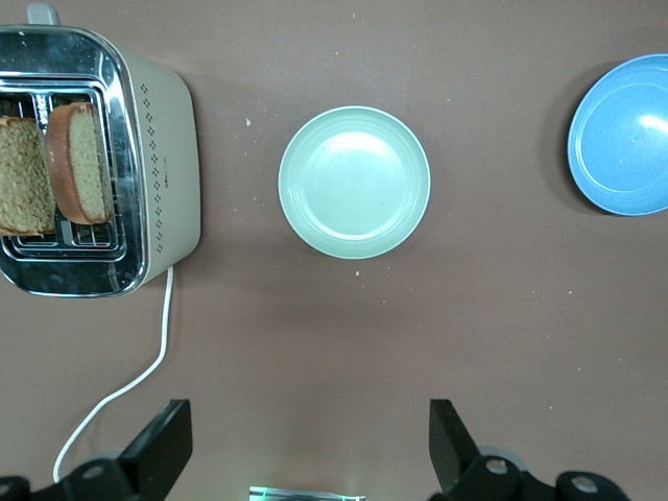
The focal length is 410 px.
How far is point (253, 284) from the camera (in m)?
0.590
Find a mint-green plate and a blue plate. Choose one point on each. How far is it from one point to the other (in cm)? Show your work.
Mint-green plate: pixel (353, 176), depth: about 54.6 cm
Blue plate: pixel (618, 138), depth: about 52.6 cm
Gap in the image plane: about 35.1 cm
Depth gap = 54.6 - 52.6 = 2.0 cm
Straight-line distance = sqrt(gap in the image plane^2 + depth gap^2) = sqrt(35.1^2 + 2.0^2) = 35.2 cm
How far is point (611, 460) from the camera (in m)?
0.661
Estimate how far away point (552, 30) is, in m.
0.504
